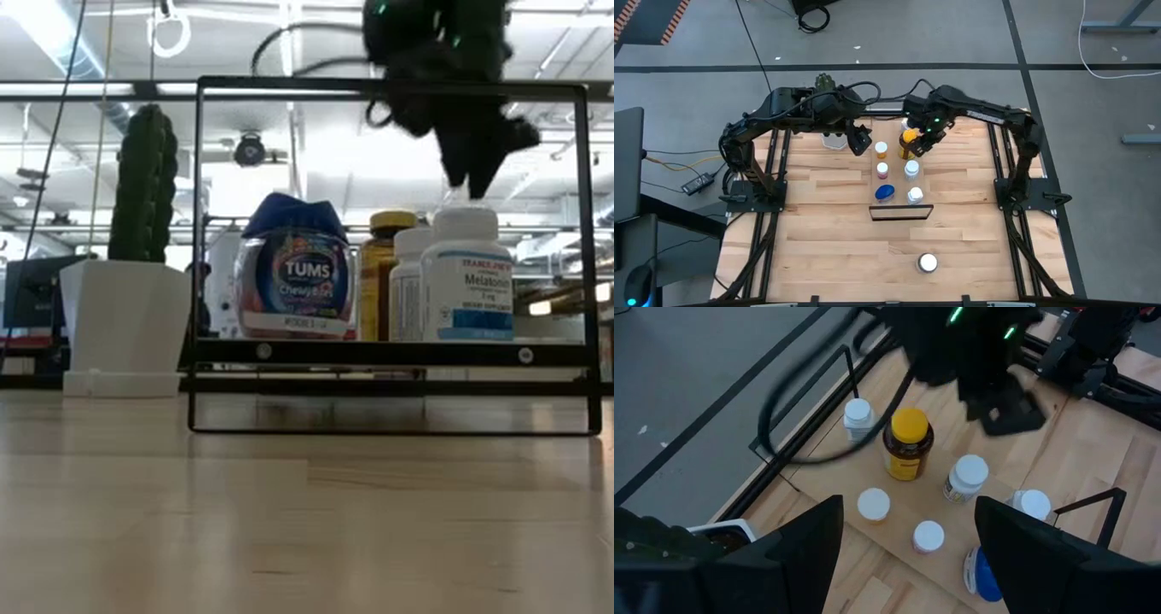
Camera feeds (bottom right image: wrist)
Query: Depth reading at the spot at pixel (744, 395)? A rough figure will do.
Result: About 162 centimetres.
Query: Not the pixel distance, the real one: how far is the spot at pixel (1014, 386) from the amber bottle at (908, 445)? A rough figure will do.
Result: roughly 15 centimetres
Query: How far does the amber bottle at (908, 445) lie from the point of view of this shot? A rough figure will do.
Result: Estimated at 36 centimetres.
